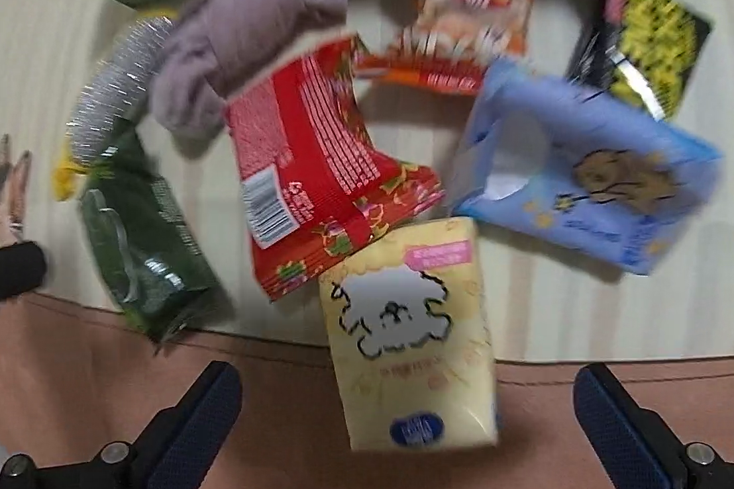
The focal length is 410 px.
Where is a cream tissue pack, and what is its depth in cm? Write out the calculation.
Position in the image: (417, 337)
Edges: (330, 351), (488, 329)
Apparent size = √((488 - 330)² + (351 - 329)²) = 160 px
True size ≈ 6.1 cm
Depth = focal length × true size / apparent size = 410 × 6.1 / 160 = 15.6 cm
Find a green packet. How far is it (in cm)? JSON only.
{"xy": [145, 244], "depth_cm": 16.9}
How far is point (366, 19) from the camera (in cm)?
18.4
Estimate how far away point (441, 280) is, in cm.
14.9
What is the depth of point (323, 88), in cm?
15.5
